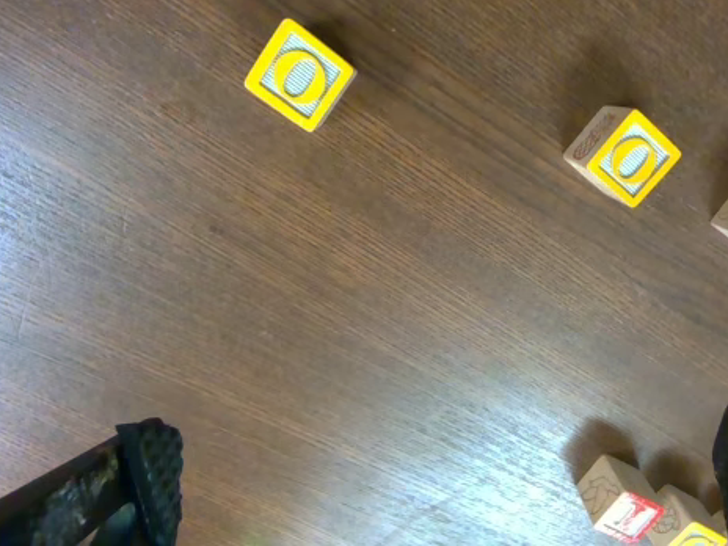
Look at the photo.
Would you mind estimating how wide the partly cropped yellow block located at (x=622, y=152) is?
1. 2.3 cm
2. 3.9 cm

2

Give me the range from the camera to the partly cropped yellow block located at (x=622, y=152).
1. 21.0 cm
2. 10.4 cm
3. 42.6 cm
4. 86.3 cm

1

